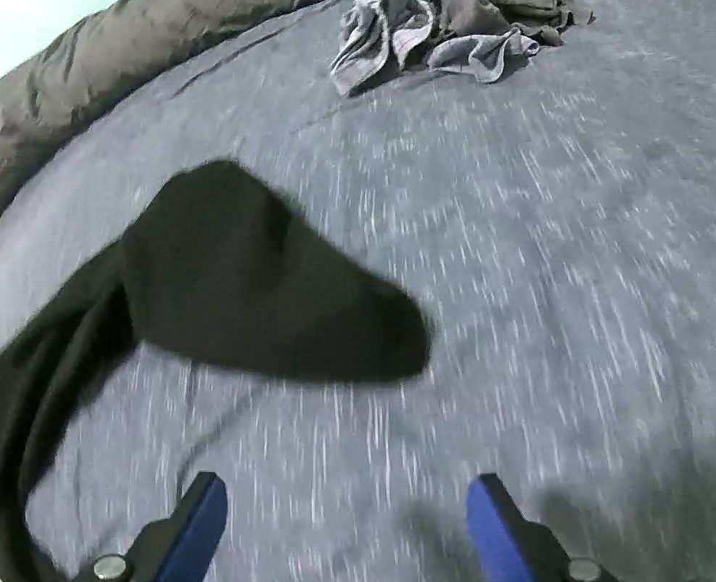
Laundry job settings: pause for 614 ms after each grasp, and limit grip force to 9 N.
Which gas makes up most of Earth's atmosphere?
Nitrogen

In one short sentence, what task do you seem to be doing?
I seem to be handling or sorting clothes and fabric laid out on a bed.

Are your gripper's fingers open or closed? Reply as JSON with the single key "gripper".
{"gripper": "open"}

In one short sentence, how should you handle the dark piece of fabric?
Pinch a fold of it gently and lift slowly so it doesn't snag or drag the sheet beneath.

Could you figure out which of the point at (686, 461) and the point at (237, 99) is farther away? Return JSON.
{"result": "point at (237, 99)"}

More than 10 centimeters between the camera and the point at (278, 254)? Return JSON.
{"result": true}

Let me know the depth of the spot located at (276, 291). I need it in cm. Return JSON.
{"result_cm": 21.8}

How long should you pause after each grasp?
614 ms

